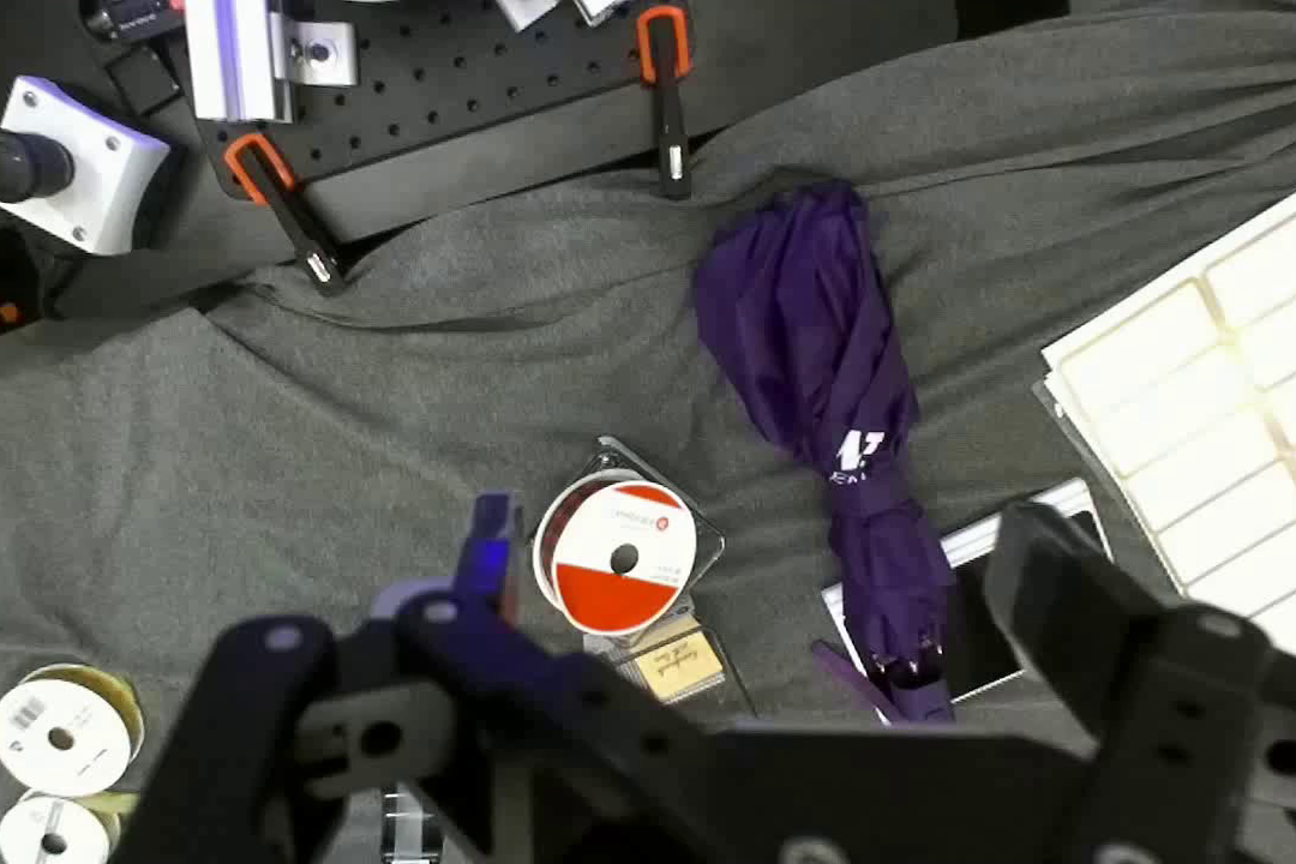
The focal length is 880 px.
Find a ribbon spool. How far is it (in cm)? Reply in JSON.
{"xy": [615, 547], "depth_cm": 52.9}
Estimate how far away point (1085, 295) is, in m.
0.60
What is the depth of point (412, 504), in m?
0.62
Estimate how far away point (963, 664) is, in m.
0.68
